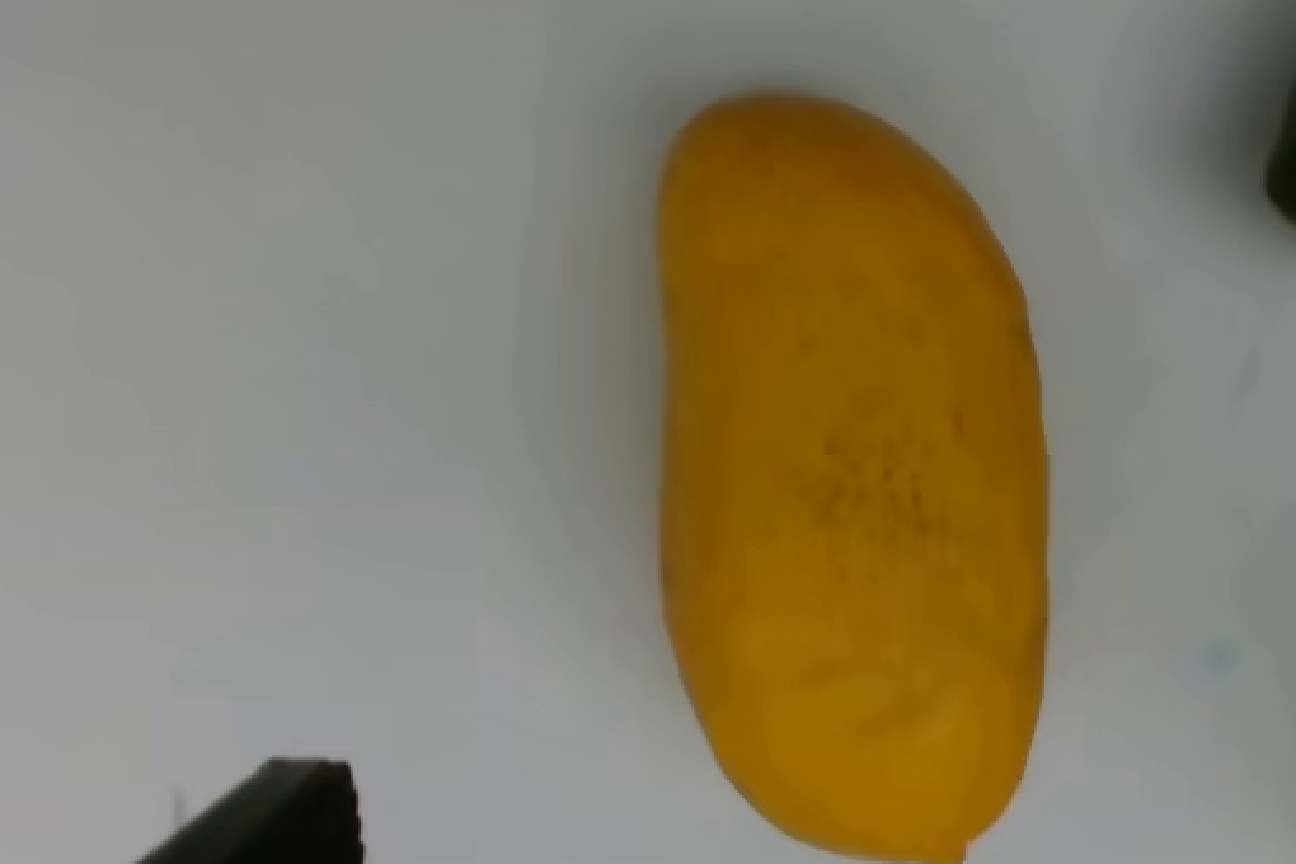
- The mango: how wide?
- That'd be about 6.0 cm.
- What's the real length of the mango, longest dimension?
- Somewhere around 11.5 cm.
